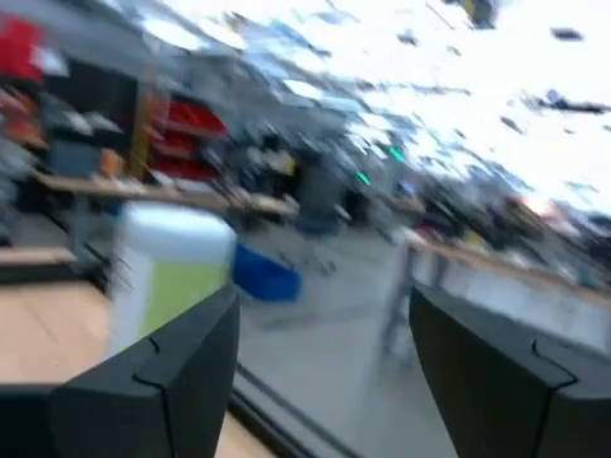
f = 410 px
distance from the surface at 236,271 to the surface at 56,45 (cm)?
329.4 cm.

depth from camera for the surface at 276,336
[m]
2.756 m.

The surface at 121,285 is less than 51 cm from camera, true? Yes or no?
Yes.

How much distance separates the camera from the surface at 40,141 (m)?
2.032 m.

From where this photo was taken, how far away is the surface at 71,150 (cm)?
206.6 cm.

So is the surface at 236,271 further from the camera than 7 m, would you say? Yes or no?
No.

